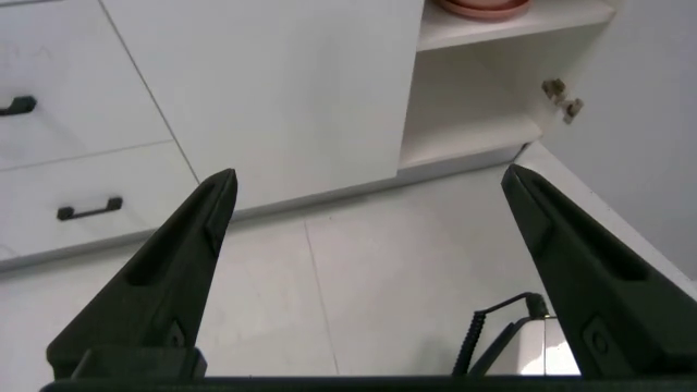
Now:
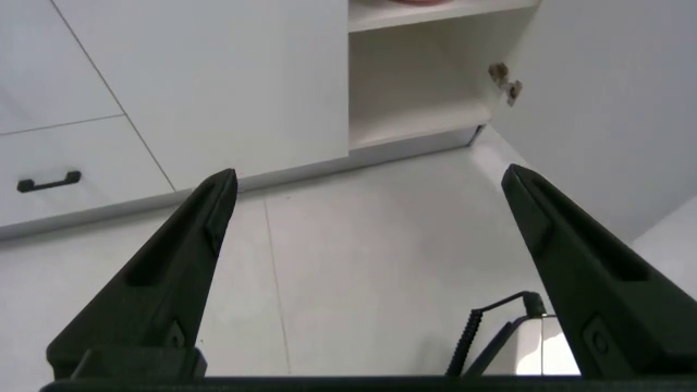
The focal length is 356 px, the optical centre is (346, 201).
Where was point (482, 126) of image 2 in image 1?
[530, 143]
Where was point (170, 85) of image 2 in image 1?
[227, 109]
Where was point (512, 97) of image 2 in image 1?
[569, 115]
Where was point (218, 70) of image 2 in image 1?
[279, 93]
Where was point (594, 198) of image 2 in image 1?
[664, 225]
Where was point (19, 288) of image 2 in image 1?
[52, 318]
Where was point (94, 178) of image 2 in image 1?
[135, 204]
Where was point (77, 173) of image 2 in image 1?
[119, 200]
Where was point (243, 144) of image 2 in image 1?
[293, 167]
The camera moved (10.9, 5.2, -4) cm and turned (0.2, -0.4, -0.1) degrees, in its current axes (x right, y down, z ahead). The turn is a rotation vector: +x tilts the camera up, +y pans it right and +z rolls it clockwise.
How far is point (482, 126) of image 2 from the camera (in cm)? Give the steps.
In image 1: (530, 143)
Lens distortion: small
With the camera's turn undone = (530, 143) rotated by (-0.2, 0.4, 0.1) degrees = (533, 144)
Disparity in x = 533 − 482 = 51 px
Pixels from centre = 533 − 346 = 187 px
Depth = (focal length × move right − pixels from centre × move ahead) ÷ disparity = (356 × 10.9 − 187 × (-4)) ÷ 51 = (3880.4 − (-748)) ÷ 51 = 4628.4 ÷ 51 = 90.8 cm
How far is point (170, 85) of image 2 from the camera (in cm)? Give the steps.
In image 1: (227, 109)
Lens distortion: small
With the camera's turn undone = (227, 109) rotated by (-0.2, 0.4, 0.1) degrees = (230, 110)
Disparity in x = 230 − 170 = 60 px
Pixels from centre = 230 − 346 = -116 px
Depth = (focal length × move right − pixels from centre × move ahead) ÷ disparity = (356 × 10.9 − (-116) × (-4)) ÷ 60 = (3880.4 − 464) ÷ 60 = 3416.4 ÷ 60 = 56.9 cm
